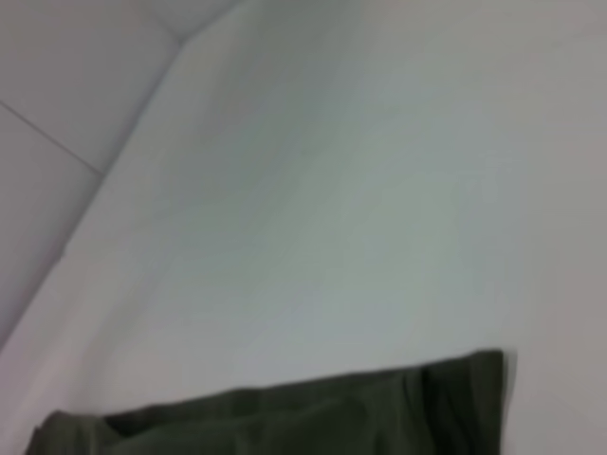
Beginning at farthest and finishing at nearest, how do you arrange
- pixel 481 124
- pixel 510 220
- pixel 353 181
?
pixel 353 181 → pixel 481 124 → pixel 510 220

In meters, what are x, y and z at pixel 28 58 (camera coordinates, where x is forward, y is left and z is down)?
(1.044, 0.503, -0.309)

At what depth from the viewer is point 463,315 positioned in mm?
344

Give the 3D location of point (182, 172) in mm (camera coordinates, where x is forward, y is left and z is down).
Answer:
(820, 180, -83)

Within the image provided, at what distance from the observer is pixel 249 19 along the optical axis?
1053 mm

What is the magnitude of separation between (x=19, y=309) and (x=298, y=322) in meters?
0.705

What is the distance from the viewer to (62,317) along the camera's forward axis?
80.5 cm

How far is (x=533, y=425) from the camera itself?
0.279 m

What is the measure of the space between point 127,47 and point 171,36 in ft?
0.406

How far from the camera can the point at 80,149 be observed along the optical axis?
42.92 inches

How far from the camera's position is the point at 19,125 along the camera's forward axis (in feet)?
3.323

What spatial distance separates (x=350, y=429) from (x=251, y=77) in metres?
0.646

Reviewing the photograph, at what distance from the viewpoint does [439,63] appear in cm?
53.0

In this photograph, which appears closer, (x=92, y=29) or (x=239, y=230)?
(x=239, y=230)

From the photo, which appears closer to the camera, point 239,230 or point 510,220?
point 510,220

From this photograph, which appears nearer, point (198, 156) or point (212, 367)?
point (212, 367)

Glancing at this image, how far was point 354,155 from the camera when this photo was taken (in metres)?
0.535

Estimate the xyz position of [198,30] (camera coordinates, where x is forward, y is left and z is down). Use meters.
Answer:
(1.267, 0.241, -0.436)

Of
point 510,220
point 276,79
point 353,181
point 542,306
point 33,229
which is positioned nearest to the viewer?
point 542,306

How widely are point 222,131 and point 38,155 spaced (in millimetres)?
419

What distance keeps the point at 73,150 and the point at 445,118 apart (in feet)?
2.694

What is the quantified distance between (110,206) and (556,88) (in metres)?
0.745

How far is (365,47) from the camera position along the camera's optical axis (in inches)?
25.82
